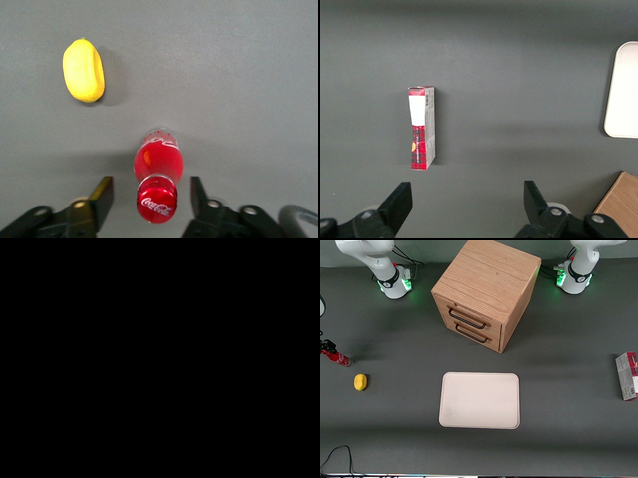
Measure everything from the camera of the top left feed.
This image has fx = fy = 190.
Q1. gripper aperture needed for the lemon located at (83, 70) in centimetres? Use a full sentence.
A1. The width of the lemon located at (83, 70) is 5.0 cm.

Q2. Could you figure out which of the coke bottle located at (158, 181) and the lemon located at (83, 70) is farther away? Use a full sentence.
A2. Out of the coke bottle located at (158, 181) and the lemon located at (83, 70), the one further from the camera is the lemon.

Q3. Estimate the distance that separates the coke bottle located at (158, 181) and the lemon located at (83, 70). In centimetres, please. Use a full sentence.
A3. The real-world distance between the coke bottle located at (158, 181) and the lemon located at (83, 70) is approximately 18.7 cm.

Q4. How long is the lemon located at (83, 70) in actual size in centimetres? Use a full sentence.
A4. Physically, the lemon located at (83, 70) is about 8.1 cm in length.

